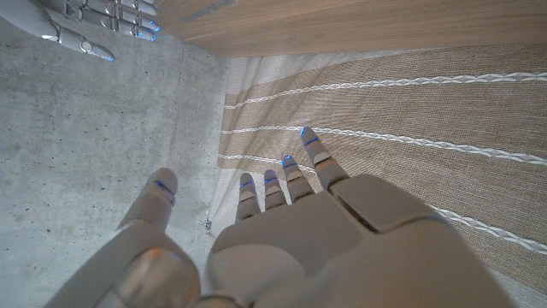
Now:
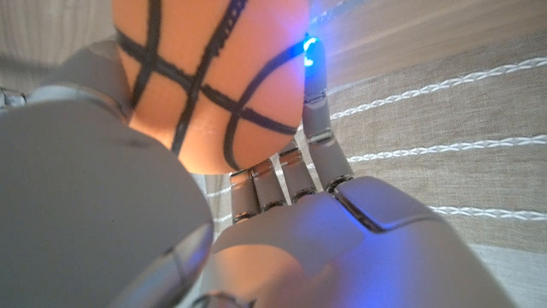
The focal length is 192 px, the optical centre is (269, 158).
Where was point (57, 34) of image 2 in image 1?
out of view
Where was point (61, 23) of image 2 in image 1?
out of view
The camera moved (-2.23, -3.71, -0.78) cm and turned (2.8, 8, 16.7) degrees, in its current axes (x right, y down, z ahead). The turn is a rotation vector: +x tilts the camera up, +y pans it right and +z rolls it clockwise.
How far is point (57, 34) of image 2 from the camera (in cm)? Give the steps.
Match in image 1: out of view, so can't triangulate
Depth by eye ≈ 28.9 cm
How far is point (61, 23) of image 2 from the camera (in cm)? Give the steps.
Match in image 1: out of view, so can't triangulate
Depth by eye ≈ 26.3 cm
